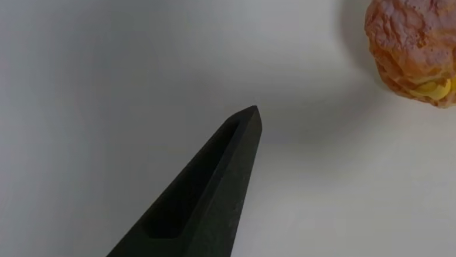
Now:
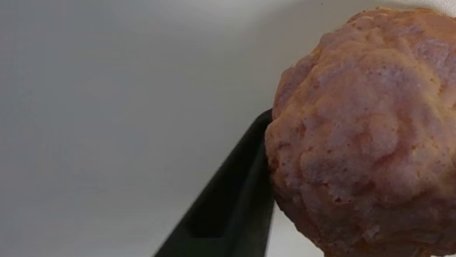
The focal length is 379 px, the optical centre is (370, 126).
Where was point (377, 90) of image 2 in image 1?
out of view
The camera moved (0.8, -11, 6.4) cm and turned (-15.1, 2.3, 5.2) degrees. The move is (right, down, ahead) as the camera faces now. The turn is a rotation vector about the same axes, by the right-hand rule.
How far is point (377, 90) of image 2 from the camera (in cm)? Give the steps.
Match in image 1: out of view, so can't triangulate
Depth by eye: about 8.2 cm
